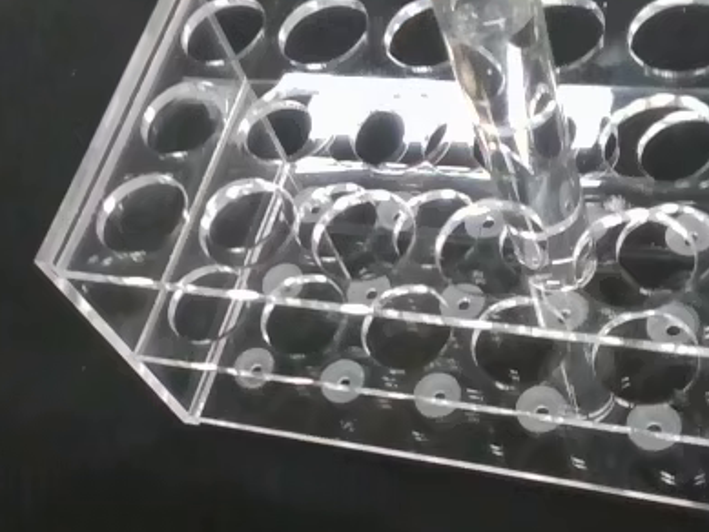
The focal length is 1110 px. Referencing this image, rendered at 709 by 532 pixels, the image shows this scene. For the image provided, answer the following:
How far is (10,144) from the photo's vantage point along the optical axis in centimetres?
34.9

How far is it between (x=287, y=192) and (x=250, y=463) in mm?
73

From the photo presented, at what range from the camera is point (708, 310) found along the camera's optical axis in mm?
241

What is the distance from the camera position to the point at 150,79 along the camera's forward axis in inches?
9.41

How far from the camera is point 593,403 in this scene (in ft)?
0.797

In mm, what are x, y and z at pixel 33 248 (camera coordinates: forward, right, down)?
(322, -93, -5)

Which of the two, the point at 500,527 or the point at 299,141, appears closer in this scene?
the point at 500,527

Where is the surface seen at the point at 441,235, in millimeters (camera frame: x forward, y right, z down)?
(275, 21, -7)

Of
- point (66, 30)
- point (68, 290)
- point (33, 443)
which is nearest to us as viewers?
point (68, 290)

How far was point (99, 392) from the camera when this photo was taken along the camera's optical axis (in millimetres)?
286

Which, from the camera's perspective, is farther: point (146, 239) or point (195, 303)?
point (195, 303)

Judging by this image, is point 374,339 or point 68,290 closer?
point 68,290

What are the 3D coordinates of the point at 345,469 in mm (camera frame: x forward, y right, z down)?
(255, -2, 47)

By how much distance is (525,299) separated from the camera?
0.253m

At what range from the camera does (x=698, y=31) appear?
0.976 feet

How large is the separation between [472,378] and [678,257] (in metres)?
0.053

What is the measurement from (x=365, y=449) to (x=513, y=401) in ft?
0.116

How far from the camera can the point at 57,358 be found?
29.7 centimetres

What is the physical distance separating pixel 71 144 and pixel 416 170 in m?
0.117

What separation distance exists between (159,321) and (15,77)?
0.154 meters

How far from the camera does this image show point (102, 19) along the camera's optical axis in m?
0.370

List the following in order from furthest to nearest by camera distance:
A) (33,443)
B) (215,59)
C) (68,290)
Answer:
(33,443) > (215,59) > (68,290)

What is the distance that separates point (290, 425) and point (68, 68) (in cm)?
16.1
